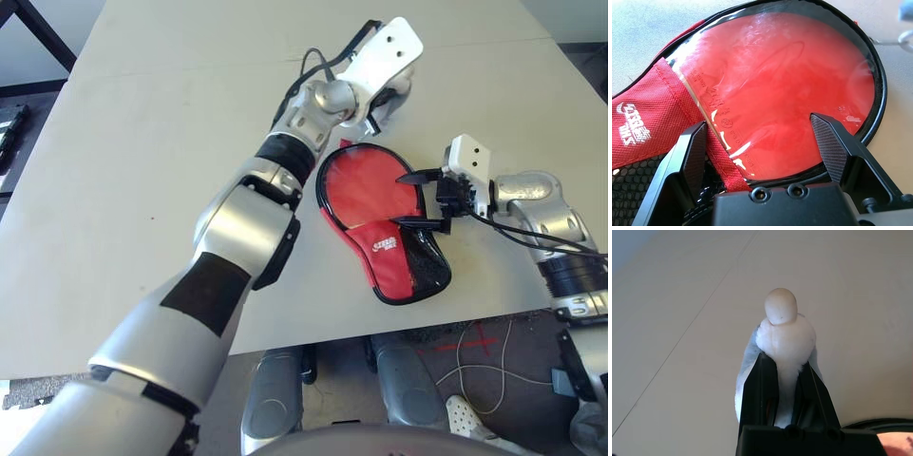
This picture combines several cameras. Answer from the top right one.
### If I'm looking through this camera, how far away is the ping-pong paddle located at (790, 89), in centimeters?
14.0

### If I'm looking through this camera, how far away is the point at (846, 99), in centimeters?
13.9

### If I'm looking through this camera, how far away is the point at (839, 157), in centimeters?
8.5

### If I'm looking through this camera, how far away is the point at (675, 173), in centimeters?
7.2

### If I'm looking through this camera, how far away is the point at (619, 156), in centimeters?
10.3

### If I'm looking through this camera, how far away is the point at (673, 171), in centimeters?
7.2

